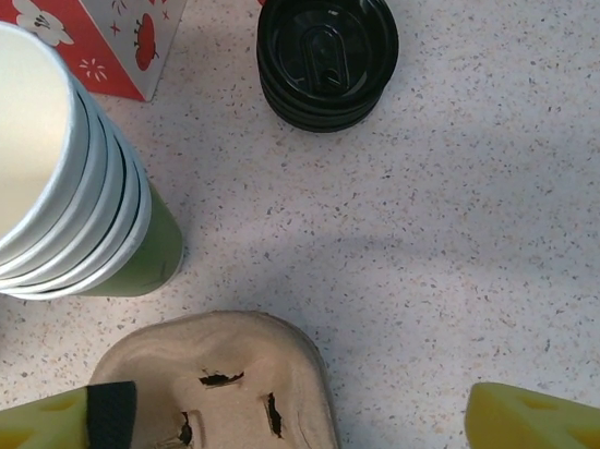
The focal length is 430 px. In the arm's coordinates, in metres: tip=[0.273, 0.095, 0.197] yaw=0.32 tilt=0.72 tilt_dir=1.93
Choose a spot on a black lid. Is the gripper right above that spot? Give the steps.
Black lid: pixel (326, 32)
Going straight down, the gripper lands at: (301, 384)
Gap right in the picture ≈ 0.020 m
Gap up in the picture ≈ 0.212 m
Picture right, in the arm's axes = (cos(yaw), sin(yaw)) = (cos(0.32), sin(0.32)) = (0.949, 0.315)
Picture up, in the arm's axes = (-sin(yaw), cos(yaw)) = (-0.315, 0.949)
Move = gap right * picture right + gap up * picture up = 0.020 * (0.949, 0.315) + 0.212 * (-0.315, 0.949) = (-0.048, 0.207) m
New position = tip + move = (0.273, 0.095) + (-0.048, 0.207) = (0.225, 0.302) m
Length of the move = sqrt((-0.048)^2 + 0.207^2) = 0.212 m
Lined up (within 0.02 m)? 0.212 >= 0.02, so no
